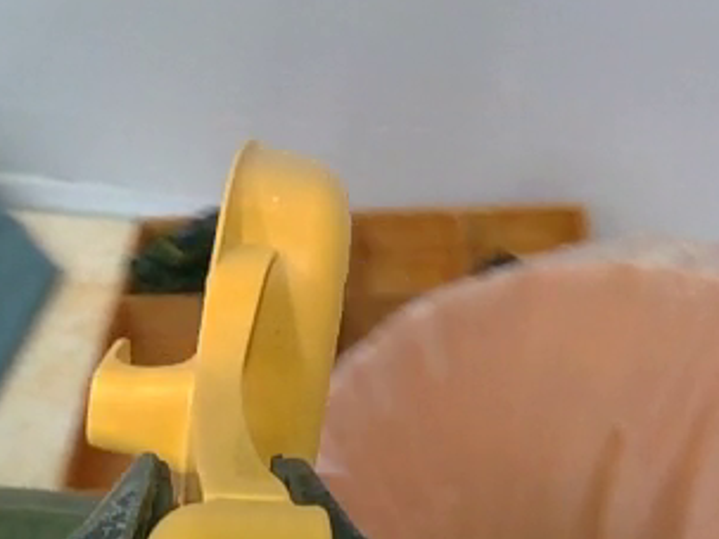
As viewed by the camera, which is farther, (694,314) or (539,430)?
(539,430)

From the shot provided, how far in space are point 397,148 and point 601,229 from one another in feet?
0.55

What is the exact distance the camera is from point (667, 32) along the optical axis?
616mm

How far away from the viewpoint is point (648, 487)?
42.8 cm

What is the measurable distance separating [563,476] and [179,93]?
450mm

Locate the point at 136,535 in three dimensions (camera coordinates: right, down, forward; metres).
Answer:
(-0.026, 0.030, 0.103)

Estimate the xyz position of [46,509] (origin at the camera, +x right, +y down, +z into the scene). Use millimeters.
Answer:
(-169, 129, 478)

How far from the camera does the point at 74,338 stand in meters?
0.72

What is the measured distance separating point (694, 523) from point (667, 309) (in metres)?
0.10

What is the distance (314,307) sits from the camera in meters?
0.21

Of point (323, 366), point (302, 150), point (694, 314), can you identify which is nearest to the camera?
point (323, 366)

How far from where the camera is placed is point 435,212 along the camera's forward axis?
2.380ft

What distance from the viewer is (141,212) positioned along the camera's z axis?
0.82m

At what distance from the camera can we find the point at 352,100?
0.71 metres

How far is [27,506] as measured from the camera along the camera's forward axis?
1.570 ft

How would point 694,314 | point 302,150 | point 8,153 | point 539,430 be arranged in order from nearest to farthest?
point 694,314
point 539,430
point 302,150
point 8,153

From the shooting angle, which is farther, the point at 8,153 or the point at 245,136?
the point at 8,153

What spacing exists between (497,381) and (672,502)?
0.318 ft

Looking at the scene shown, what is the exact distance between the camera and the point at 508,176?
0.72 metres

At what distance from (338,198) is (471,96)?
475 mm

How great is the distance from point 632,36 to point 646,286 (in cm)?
28.4

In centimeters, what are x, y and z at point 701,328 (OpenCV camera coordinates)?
(13.6, 2.5, 38.8)
